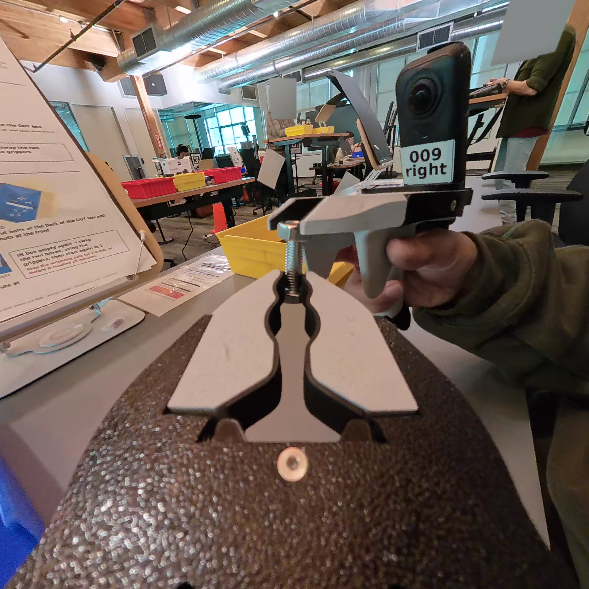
How far away does the surface at x=74, y=416 sit from the point where this was shot, in mm? Number only.
297
whats closer to the camera the surface at x=568, y=169 or the surface at x=434, y=200
surface at x=434, y=200
Let me check the distance from the surface at x=568, y=169 to the surface at x=580, y=122. (in mm) Number only.
796
Of the surface at x=348, y=465 and the surface at x=252, y=380, which lies nearer to the camera?
surface at x=348, y=465
As seen in the photo, which lies farther from the camera: the surface at x=218, y=172 or the surface at x=580, y=122?
surface at x=580, y=122
